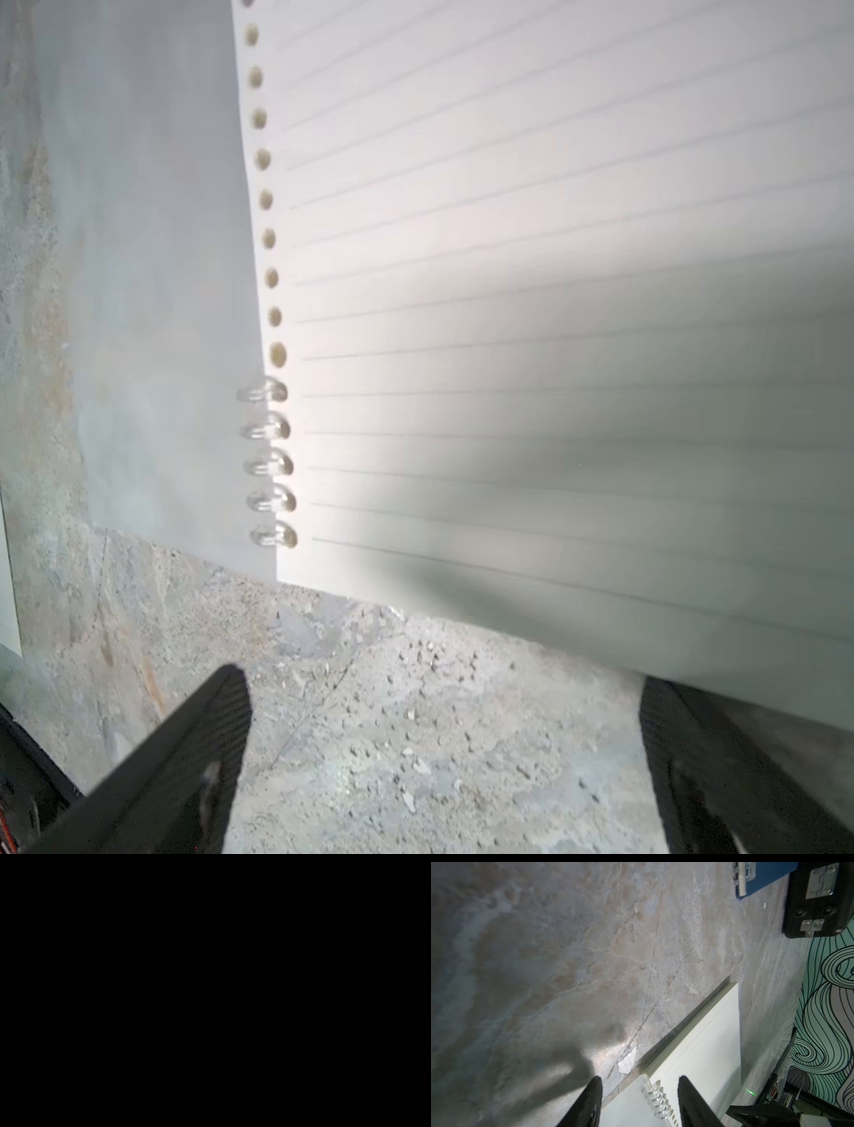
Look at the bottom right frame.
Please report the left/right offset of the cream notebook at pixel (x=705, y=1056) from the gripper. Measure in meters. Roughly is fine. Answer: 0.08 meters to the right to line up with the cream notebook at pixel (x=705, y=1056).
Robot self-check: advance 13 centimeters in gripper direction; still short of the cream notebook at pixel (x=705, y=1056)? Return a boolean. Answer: False
